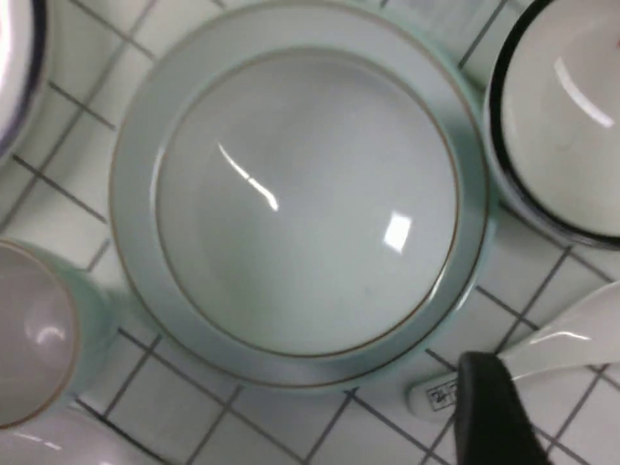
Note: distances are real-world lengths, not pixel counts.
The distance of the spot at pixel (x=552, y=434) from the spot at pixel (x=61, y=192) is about 27 centimetres.
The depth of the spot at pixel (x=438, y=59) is 26 centimetres.
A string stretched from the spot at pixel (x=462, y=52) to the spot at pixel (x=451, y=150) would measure 7 centimetres.
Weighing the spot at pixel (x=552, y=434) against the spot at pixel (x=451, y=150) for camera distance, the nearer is the spot at pixel (x=451, y=150).
